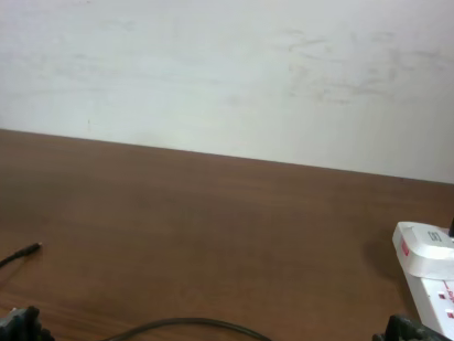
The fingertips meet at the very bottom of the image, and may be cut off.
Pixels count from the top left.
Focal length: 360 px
Query: Depth of the white adapter located at x=442, y=260 from the viewer in centimeters? A rough figure will do.
Result: Approximately 32 cm.
Query: which way to nudge the arm for the white adapter located at x=442, y=260, left or right
Result: From what I can see, right.
